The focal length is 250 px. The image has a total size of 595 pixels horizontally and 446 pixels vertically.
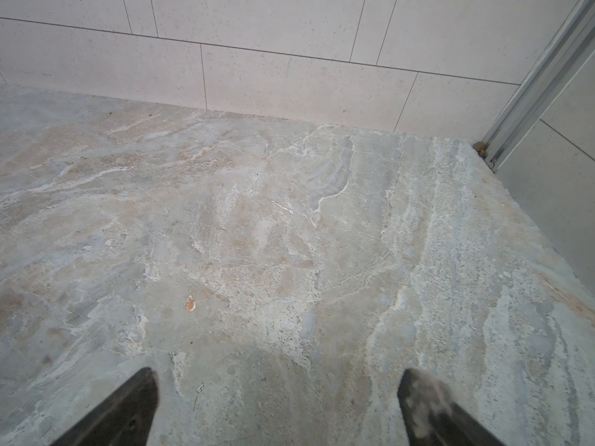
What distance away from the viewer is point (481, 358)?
184 mm

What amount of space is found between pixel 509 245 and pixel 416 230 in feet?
0.305

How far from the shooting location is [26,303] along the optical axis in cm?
15.3

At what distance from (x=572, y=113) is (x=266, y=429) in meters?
0.471

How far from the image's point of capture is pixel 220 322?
168mm

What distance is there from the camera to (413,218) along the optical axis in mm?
278

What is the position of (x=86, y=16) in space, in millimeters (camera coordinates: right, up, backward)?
(-291, 265, -336)

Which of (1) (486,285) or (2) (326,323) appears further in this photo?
(1) (486,285)

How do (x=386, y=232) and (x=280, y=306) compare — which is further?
(x=386, y=232)

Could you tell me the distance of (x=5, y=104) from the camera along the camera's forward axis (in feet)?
1.043

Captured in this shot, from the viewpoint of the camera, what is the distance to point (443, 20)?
1.143 ft

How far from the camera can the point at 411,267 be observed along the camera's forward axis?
230 millimetres

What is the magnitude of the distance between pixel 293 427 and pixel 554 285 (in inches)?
10.20

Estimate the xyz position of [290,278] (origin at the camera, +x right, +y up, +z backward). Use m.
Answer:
(-0.007, -0.044, -0.202)

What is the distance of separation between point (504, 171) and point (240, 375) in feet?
1.540

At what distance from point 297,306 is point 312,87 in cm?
32.6

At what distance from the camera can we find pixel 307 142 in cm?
35.4

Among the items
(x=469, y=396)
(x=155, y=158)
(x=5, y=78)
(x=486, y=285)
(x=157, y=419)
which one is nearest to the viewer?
(x=157, y=419)

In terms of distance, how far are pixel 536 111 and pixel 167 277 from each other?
0.500 m

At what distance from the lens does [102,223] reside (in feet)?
0.682

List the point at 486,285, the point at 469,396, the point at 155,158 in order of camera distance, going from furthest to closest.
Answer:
the point at 155,158 > the point at 486,285 > the point at 469,396

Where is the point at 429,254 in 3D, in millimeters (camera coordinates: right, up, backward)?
(120, -28, -245)

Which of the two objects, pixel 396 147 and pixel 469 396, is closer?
pixel 469 396
